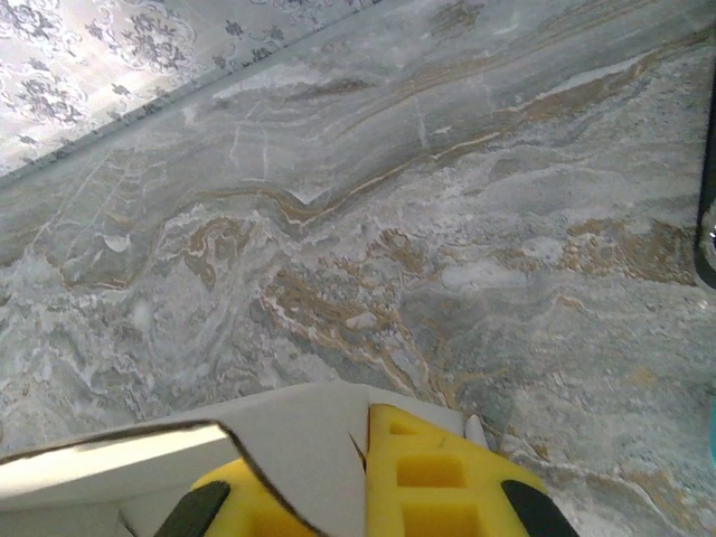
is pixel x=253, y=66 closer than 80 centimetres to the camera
yes
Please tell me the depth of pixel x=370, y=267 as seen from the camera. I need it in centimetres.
23.3
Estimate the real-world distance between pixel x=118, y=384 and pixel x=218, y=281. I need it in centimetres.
9.4
